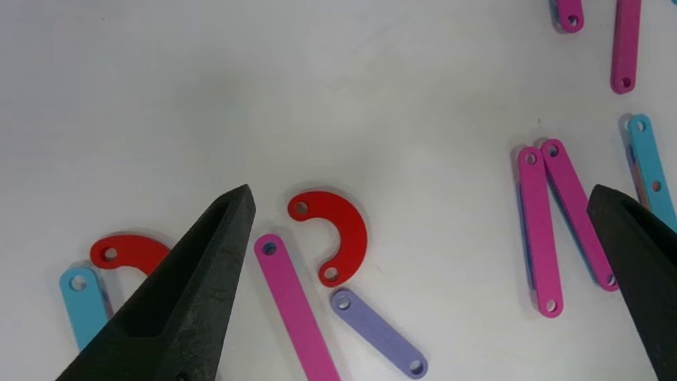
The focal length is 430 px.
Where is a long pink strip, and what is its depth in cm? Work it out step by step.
Pixel: (530, 163)
Edge pixels: (527, 147), (551, 317)
Size in the image = √((551 - 527)² + (317 - 147)²) = 172 px
Physical size ≈ 13.0 cm
Depth = focal length × physical size / size in the image = 430 × 13.0 / 172 = 32.5 cm
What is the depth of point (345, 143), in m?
0.310
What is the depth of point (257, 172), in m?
0.297
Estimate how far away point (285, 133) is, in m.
0.302
